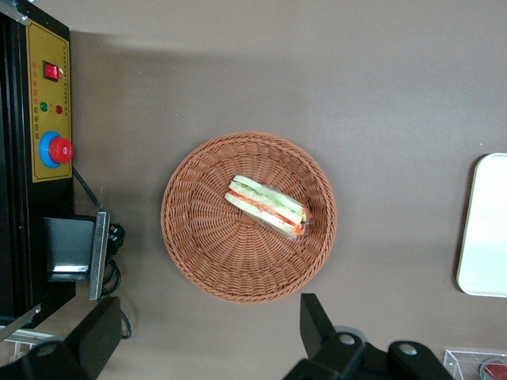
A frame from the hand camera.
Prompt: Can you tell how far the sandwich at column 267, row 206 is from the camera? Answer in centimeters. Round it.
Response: Roughly 47 cm from the viewpoint.

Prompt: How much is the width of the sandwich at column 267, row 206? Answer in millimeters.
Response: About 54 mm, judging by the image.

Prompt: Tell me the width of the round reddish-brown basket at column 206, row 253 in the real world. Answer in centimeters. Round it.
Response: Somewhere near 29 cm.

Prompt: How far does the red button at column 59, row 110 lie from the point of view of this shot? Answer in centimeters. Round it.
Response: Estimated at 50 cm.

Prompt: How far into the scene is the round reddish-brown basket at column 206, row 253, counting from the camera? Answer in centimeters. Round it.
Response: It's about 57 cm away.

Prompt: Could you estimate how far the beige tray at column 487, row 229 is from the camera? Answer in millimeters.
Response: It's roughly 563 mm from the lens.

